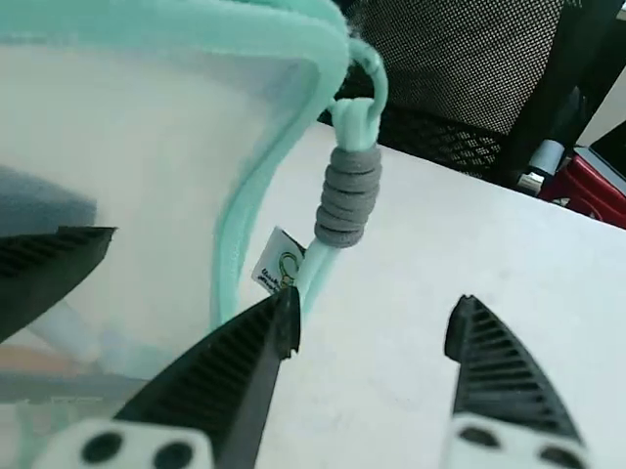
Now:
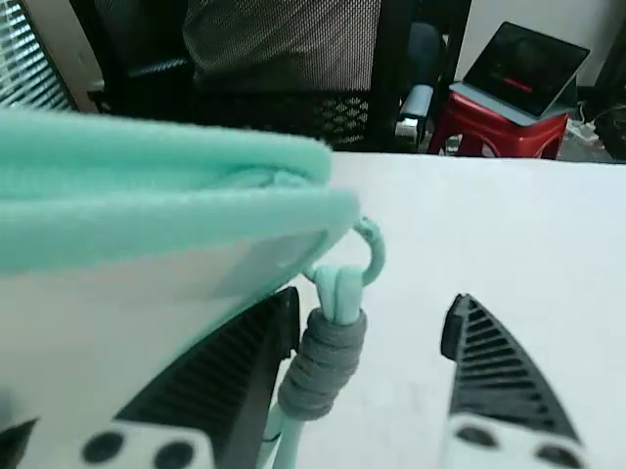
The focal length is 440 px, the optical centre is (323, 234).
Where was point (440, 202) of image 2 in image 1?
[565, 254]
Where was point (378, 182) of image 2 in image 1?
[509, 216]
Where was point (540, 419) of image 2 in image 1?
on the gripper
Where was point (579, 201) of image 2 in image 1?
out of view
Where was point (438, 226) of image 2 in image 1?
[559, 274]
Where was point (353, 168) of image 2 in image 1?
[488, 197]
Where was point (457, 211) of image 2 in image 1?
[580, 267]
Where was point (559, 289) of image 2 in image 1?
out of view
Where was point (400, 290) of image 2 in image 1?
[512, 318]
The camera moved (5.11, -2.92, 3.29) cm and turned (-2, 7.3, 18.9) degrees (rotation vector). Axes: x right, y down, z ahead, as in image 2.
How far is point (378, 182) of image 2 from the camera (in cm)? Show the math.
In image 1: (509, 216)
Lens distortion: small
Corrected for the turn = (509, 216) rotated by (2, -7.3, -18.9) degrees = (430, 154)
Shift in x = 430 - 378 = 52 px
Pixels from centre = 430 - 323 = 107 px
Depth = (focal length * move right - pixels from centre * move ahead) / shift = (440 * 5.11 - 107 * 3.29) / 52 = (2248.4 - 352.03) / 52 = 1896.37 / 52 = 36.5 cm
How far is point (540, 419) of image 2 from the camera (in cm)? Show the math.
In image 1: it moves with the camera, so can't triangulate
Depth: about 10.6 cm
